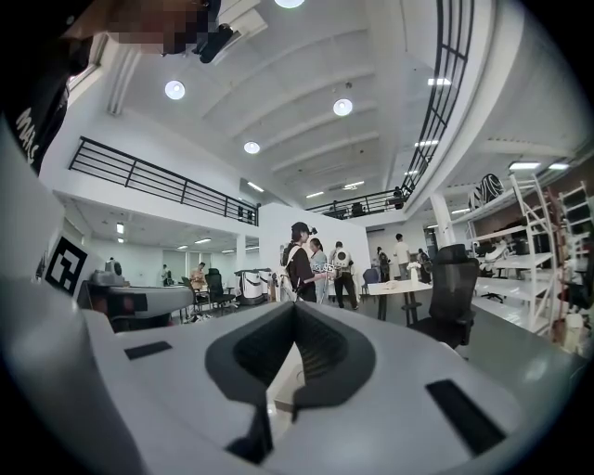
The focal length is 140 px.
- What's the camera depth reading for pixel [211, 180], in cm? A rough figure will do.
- 416 centimetres.
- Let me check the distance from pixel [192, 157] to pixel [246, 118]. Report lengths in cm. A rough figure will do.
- 219 centimetres.
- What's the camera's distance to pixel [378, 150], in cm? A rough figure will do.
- 519 centimetres.
